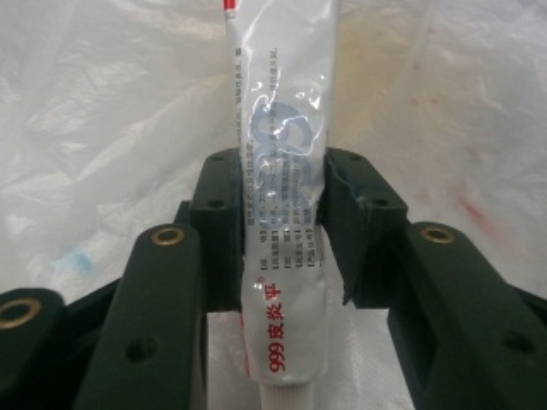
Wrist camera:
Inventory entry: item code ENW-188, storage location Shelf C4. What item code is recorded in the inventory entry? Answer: ENW-188
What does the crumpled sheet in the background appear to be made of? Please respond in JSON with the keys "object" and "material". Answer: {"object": "crumpled background sheet", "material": "translucent plastic"}
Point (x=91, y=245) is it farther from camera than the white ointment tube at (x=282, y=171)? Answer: Yes
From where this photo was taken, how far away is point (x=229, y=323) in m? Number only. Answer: 0.109
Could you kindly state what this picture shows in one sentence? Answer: The picture shows a white tube with printed Chinese text held between the two dark jaws of a gripper, above a crumpled, translucent sheet.
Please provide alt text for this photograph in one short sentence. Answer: A dark robotic gripper holds a white tube with red and black printing.
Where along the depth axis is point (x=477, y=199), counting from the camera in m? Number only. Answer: 0.157
